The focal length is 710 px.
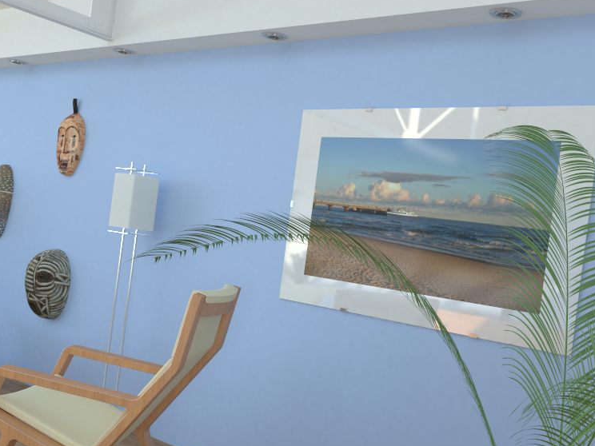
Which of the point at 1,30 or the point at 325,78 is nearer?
the point at 325,78

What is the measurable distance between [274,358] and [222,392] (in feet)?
1.32

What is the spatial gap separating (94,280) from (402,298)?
7.22 feet

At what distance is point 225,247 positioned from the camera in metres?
3.76

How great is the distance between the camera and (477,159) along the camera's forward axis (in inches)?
114

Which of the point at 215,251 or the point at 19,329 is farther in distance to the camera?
the point at 19,329

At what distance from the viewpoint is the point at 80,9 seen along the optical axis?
4447 mm

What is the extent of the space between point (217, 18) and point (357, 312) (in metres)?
1.67

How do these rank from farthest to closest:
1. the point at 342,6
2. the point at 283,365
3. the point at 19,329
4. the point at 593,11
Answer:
the point at 19,329
the point at 283,365
the point at 342,6
the point at 593,11

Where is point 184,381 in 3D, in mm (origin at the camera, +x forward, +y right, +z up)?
(3094, -495, -695)

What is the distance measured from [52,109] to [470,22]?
3.09 m

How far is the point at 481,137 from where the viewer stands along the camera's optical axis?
2.91 meters

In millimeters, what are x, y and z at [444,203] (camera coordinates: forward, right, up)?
(2984, 618, 82)

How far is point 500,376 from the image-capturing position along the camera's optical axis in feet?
9.09

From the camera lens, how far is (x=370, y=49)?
10.8 feet

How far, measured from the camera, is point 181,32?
383 centimetres

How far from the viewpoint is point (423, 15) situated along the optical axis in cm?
296

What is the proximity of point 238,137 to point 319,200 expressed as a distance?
2.18 ft

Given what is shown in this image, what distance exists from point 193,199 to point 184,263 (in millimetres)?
359

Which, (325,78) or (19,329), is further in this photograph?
(19,329)

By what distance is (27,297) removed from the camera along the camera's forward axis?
4.60 meters

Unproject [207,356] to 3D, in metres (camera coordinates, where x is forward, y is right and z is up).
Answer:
(3.08, -0.39, -0.58)

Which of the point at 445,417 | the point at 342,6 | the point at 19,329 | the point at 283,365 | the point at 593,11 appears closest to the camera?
the point at 593,11
